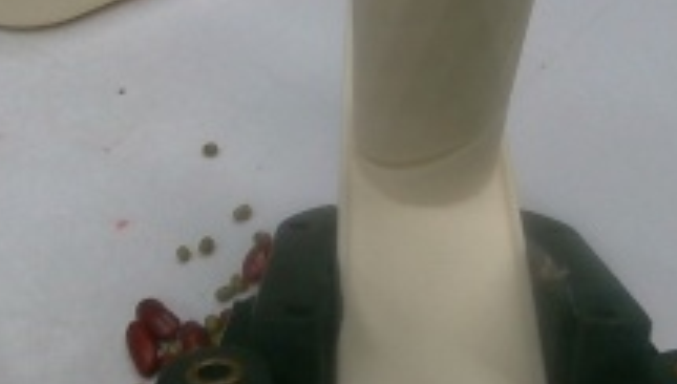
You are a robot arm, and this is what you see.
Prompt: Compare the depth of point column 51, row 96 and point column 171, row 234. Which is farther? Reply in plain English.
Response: The farther one is point column 51, row 96.

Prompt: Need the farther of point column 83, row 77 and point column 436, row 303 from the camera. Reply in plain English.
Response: Point column 83, row 77 is further away.

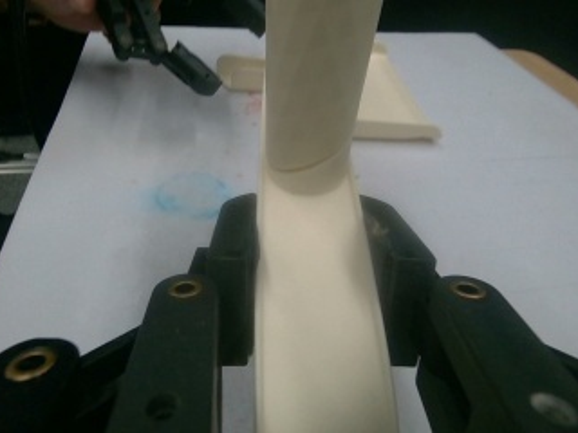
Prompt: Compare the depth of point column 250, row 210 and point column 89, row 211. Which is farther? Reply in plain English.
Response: The farther one is point column 89, row 211.

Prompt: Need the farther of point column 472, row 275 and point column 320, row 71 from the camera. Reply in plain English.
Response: Point column 472, row 275 is further away.

